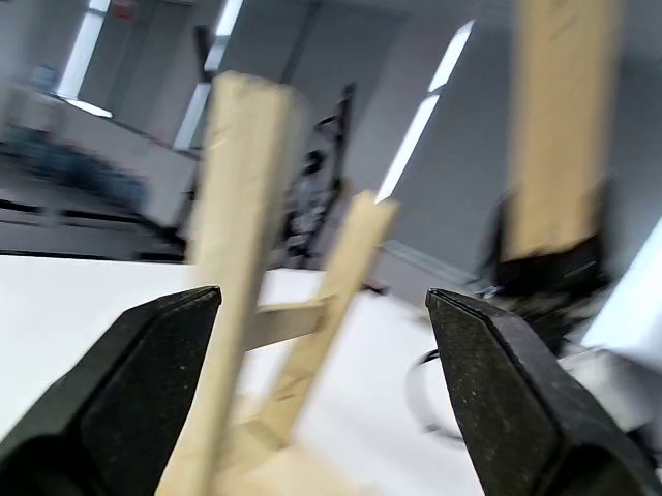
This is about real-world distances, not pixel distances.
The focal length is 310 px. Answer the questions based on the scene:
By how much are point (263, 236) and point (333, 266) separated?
145mm

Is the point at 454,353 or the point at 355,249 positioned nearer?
the point at 454,353

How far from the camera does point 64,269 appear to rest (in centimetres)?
41.5

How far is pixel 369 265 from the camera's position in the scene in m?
0.270

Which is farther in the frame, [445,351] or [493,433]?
[445,351]

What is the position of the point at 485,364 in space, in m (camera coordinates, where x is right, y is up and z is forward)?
(0.032, -0.020, 0.066)

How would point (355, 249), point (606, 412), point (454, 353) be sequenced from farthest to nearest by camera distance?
1. point (355, 249)
2. point (454, 353)
3. point (606, 412)

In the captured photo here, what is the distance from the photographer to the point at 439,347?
0.092 metres

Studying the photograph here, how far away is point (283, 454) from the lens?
0.260 meters

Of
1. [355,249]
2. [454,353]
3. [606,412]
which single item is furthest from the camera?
[355,249]

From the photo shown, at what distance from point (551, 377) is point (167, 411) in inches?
3.07

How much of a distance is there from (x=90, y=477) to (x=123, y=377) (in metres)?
0.016

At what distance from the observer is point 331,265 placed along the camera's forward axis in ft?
0.892

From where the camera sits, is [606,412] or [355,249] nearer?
[606,412]

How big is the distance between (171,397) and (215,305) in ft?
0.099

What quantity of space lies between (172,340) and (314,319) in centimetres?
18.7

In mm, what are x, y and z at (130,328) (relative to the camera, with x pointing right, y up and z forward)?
(-41, -12, 64)

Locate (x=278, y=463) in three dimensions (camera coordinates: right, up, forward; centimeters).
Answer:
(-4.1, -15.3, 24.9)

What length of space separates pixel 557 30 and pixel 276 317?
0.208 m

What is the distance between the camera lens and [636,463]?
0.041m

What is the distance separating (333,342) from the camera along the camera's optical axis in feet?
0.881

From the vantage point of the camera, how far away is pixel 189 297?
0.083m

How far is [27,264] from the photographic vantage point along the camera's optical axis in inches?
15.18
